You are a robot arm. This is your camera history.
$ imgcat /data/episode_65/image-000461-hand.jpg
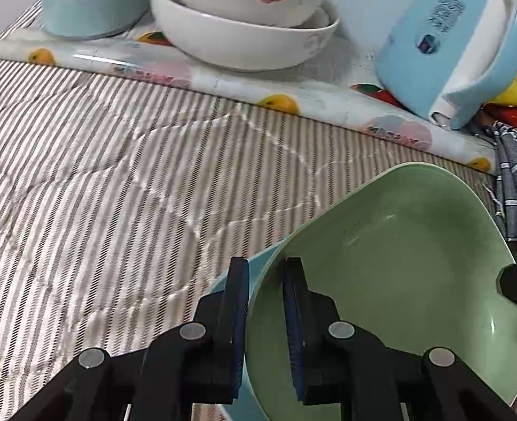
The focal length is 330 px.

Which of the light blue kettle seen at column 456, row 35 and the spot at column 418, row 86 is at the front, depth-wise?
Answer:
It looks like the light blue kettle seen at column 456, row 35 is nearer.
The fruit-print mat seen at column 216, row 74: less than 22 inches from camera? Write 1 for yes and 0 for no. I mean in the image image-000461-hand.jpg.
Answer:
1
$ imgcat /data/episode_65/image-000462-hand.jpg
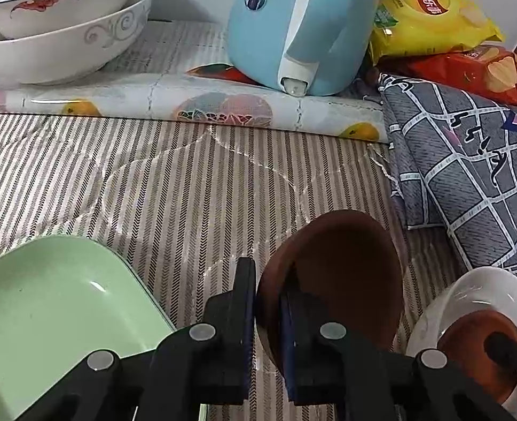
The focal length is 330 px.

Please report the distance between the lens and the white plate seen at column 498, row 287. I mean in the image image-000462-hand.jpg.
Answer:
The white plate seen at column 498, row 287 sits about 7.1 inches away.
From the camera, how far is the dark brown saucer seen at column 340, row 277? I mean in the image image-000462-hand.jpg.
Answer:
About 5.3 inches.
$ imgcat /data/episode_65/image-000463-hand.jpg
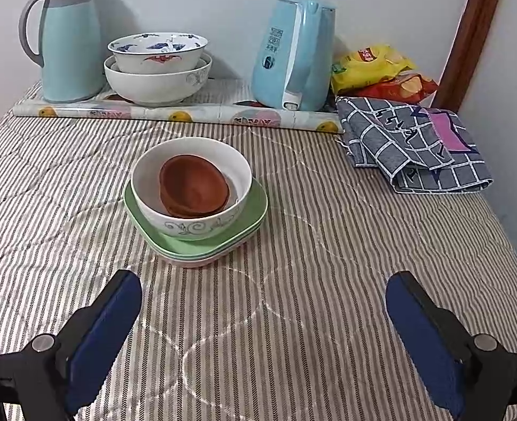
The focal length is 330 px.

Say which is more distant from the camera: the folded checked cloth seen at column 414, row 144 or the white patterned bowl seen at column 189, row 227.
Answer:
That's the folded checked cloth.
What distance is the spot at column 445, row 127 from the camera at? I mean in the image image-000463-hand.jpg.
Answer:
It's about 20.5 inches away.
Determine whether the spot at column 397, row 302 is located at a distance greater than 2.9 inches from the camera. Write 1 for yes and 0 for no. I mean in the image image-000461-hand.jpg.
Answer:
1
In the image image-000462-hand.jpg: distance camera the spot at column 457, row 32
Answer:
It's about 10.9 inches away.
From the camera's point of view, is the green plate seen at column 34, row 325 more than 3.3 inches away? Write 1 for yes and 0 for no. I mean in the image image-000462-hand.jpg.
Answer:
1
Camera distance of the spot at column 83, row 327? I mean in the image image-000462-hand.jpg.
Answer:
About 6.3 inches from the camera.
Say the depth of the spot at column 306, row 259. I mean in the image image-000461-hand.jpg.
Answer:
5.2 inches.
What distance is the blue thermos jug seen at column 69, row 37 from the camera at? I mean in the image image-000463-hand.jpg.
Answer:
I'd estimate 17.3 inches.
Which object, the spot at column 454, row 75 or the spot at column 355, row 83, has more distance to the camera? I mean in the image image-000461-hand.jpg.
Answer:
I'd go with the spot at column 355, row 83.
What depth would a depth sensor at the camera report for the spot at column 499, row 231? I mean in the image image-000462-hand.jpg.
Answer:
Close to 7.4 inches.
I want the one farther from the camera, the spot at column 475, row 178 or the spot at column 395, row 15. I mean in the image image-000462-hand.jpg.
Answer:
That's the spot at column 395, row 15.
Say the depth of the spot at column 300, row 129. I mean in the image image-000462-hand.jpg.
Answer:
Maybe 10.7 inches.
